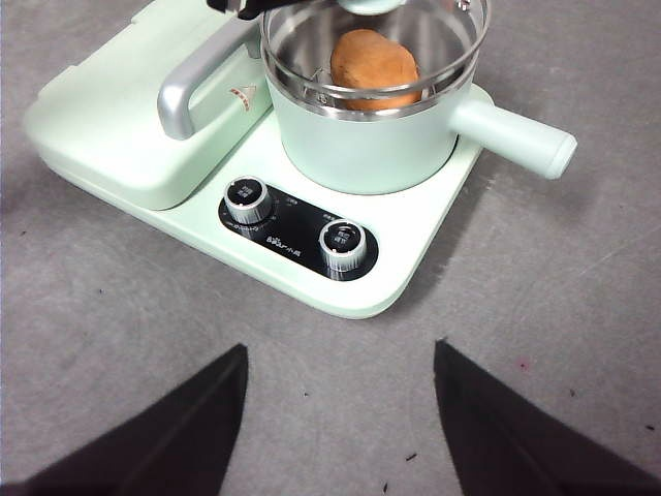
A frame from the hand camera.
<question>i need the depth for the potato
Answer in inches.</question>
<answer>13</answer>
